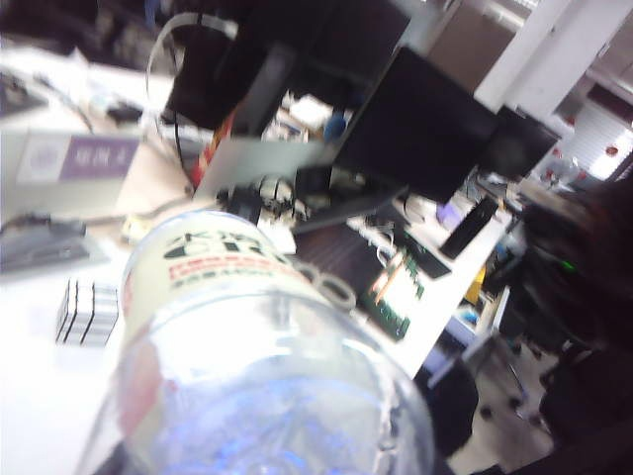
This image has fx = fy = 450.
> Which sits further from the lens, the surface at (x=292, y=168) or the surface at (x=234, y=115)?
the surface at (x=292, y=168)
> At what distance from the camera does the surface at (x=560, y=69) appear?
361.9 centimetres
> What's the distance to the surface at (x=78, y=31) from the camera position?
173.7 centimetres
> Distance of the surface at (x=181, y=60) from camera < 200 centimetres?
yes
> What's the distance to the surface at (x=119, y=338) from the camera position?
60.6 centimetres
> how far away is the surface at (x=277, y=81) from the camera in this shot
110.2 centimetres
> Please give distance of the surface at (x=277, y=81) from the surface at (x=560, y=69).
336.0 centimetres
